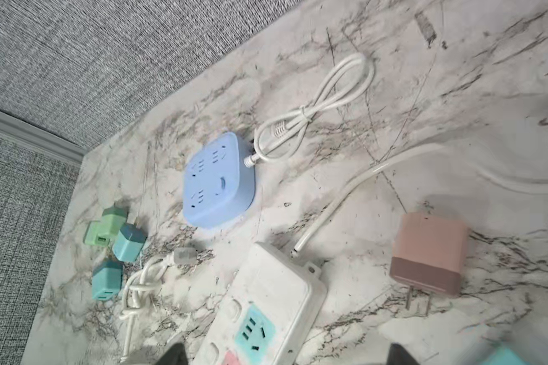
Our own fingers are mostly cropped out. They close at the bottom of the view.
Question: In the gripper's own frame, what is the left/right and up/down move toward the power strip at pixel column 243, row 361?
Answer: Left: 4.0 cm; down: 12.3 cm

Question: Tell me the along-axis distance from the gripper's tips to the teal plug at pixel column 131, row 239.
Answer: Roughly 29.0 cm

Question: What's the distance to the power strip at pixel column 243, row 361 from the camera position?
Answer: Roughly 23.0 cm

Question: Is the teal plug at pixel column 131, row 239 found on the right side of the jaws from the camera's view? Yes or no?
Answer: No

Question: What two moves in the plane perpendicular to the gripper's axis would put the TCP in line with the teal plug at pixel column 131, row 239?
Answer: Left: 24.2 cm; down: 14.5 cm

